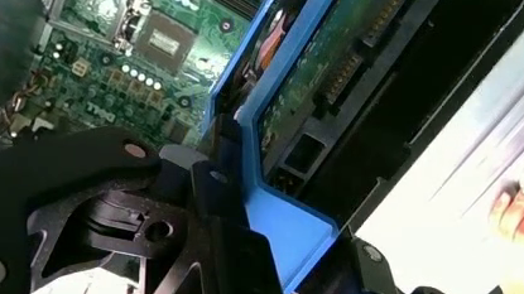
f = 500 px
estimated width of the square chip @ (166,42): 4 cm
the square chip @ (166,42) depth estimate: 41 cm
